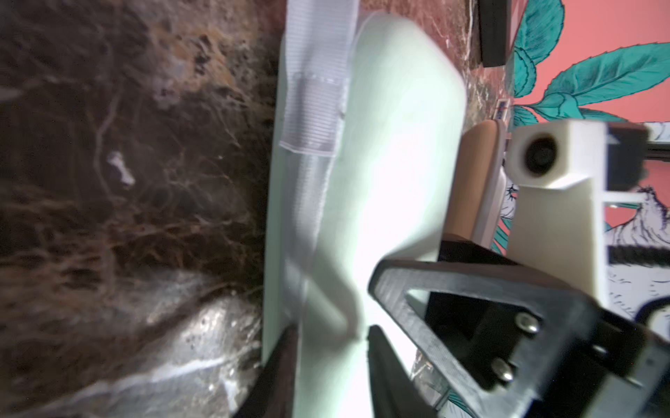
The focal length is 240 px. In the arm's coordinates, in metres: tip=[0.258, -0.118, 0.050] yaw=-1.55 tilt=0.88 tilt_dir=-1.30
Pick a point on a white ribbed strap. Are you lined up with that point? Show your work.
White ribbed strap: at (315, 91)
Where the gripper would land if lowered vertically: (329, 335)
Error right in the picture ≈ 0.003 m
Error up in the picture ≈ 0.087 m
Picture right, in the arm's axes = (cos(yaw), sin(yaw)) = (cos(-1.55), sin(-1.55)) = (0.021, -1.000)
Picture up, in the arm's axes = (-sin(yaw), cos(yaw)) = (1.000, 0.021)
Move = error right × picture right + error up × picture up = 0.003 × (0.021, -1.000) + 0.087 × (1.000, 0.021) = (0.087, -0.001) m
Goal = tip + move = (0.258, -0.118) + (0.087, -0.001) = (0.345, -0.119) m
Length of the move = √(0.087² + (-0.001)²) = 0.087 m
Lined up (within 0.02 m)? 0.087 ≥ 0.02, so no
